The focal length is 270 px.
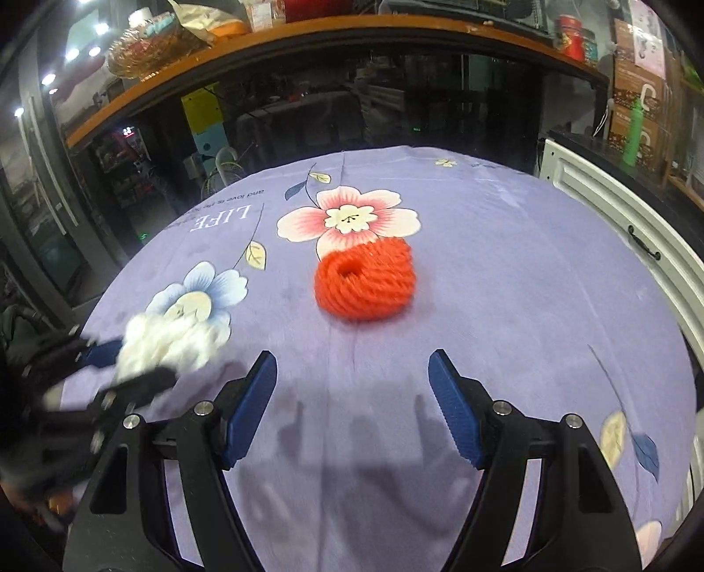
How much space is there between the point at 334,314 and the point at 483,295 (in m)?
0.125

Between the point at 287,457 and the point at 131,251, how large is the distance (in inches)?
26.61

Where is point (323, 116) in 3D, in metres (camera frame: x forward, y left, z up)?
(1.323, 0.165, 0.956)

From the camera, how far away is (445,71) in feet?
4.139

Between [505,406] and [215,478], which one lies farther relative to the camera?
[505,406]

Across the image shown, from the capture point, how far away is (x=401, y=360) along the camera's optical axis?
0.179 metres

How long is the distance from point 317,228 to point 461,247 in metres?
0.160

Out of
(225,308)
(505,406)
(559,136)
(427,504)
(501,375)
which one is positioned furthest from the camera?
(559,136)

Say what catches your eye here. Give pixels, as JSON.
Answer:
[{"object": "wooden shelf", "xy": [307, 39]}, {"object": "white cabinet", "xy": [616, 211]}]

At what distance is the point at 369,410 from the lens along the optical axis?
0.157 m

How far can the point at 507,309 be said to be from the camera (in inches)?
7.60

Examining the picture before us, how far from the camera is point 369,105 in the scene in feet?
5.359

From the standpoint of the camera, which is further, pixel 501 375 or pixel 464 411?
pixel 501 375

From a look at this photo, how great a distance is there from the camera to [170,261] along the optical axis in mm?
308

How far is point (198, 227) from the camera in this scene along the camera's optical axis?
35.9cm

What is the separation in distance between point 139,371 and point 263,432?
0.088 meters

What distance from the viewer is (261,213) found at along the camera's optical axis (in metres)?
0.352

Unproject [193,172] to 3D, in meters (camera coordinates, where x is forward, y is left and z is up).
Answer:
(0.819, 0.592, 0.415)
